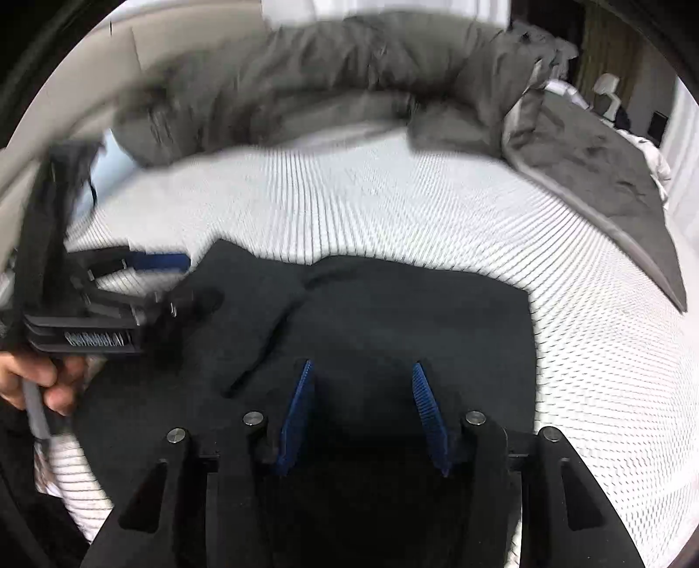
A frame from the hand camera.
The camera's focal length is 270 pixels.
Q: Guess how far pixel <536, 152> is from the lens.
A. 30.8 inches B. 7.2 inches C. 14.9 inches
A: C
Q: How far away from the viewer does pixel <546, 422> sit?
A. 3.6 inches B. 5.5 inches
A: B
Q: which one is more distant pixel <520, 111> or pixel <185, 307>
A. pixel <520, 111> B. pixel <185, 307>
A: A
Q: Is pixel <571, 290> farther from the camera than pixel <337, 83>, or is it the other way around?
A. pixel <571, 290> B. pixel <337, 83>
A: B
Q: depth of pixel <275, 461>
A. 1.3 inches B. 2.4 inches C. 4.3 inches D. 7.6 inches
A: B
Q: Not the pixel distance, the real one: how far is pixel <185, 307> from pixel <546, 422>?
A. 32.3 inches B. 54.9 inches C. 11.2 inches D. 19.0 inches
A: C
